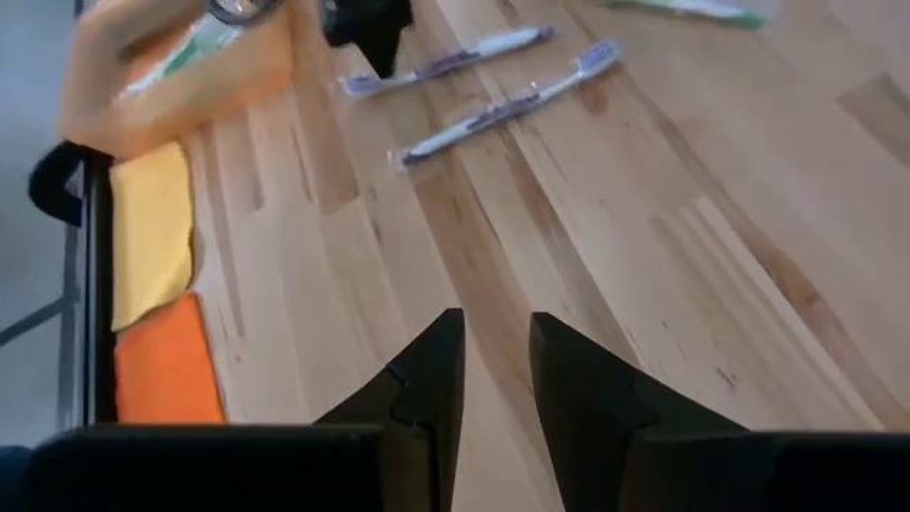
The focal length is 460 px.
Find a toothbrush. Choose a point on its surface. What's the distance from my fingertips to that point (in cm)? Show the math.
Where the fingertips would meet: at (501, 341), depth ≈ 11.0 cm
Toothbrush: at (595, 61), depth ≈ 36.0 cm
Ahead = object depth − fingertip depth = 36.0 − 11.0 = 25.0 cm
Right of the fingertips ≈ 9.7 cm
Down from the fingertips ≈ -17.5 cm
Straight-line distance = √(ahead² + right² + down²) = √(25.0² + 9.7² + (-17.5)²) = 32.0 cm
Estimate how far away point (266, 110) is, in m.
0.48
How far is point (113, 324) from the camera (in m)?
0.43
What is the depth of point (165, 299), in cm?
42.5
